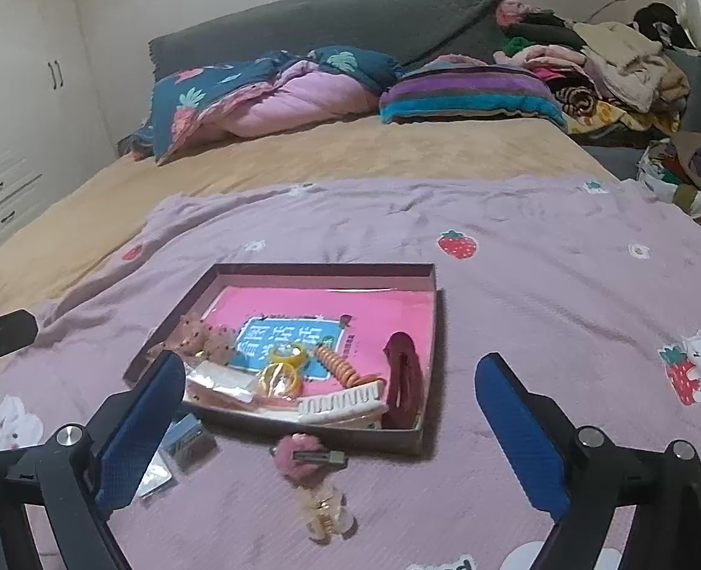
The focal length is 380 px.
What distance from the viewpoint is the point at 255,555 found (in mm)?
227

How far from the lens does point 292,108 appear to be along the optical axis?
4.103 ft

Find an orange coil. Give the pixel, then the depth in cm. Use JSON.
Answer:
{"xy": [342, 367], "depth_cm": 35.3}

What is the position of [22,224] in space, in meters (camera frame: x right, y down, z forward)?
(-2.061, -0.333, 1.698)

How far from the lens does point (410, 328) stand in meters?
0.409

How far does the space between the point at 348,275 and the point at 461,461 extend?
269 mm

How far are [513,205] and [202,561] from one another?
0.634 metres

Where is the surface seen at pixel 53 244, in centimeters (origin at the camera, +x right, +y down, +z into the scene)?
(-82.7, -9.4, 81.5)

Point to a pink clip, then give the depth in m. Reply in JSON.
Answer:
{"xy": [298, 456], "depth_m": 0.268}

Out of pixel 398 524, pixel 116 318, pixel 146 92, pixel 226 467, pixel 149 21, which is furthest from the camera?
pixel 146 92

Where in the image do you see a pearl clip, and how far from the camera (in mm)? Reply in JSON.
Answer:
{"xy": [323, 518], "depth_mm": 239}

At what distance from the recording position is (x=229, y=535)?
0.786 feet

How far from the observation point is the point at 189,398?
0.348 meters

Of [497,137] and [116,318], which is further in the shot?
[497,137]

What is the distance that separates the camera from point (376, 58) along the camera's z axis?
48.20 inches

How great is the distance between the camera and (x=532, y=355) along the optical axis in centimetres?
33.9

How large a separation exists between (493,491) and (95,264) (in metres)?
0.789

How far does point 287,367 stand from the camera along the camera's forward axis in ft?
1.190

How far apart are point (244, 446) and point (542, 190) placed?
0.629 metres

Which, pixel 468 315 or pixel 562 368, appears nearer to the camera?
pixel 562 368
